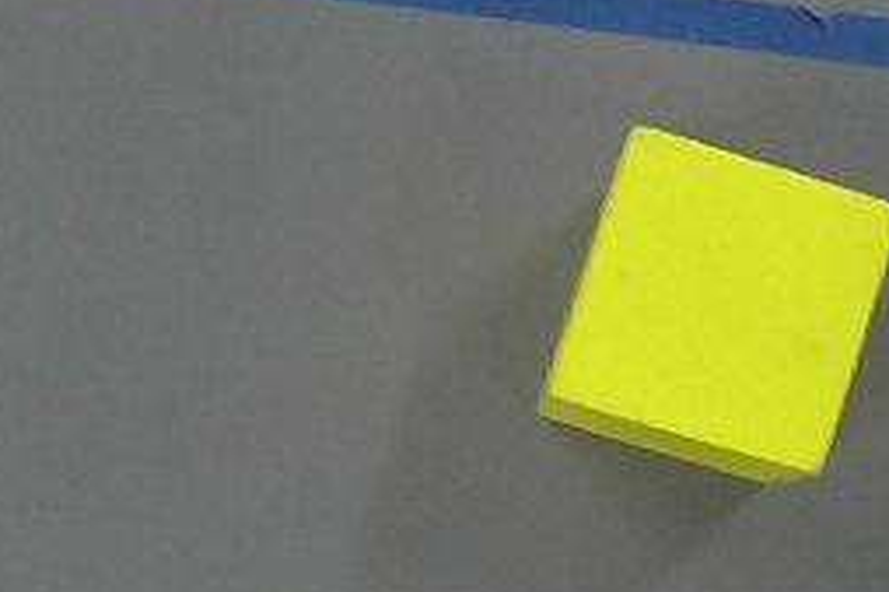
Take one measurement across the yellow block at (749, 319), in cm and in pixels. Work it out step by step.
Actual size ~ 4.9 cm
Edge pixels: (585, 268), (859, 353)
Size in pixels = sqrt((859 - 585)**2 + (353 - 268)**2) = 287 px
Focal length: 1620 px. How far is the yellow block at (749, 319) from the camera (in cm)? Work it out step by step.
Distance = focal length * actual size / size in pixels = 1620 * 4.9 / 287 = 27.7 cm
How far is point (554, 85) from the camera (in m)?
0.324
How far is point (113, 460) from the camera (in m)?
0.320
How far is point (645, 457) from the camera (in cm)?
32.7
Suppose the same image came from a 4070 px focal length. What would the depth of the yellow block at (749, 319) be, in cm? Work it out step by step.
Distance = focal length * actual size / size in pixels = 4070 * 4.9 / 287 = 69.5 cm
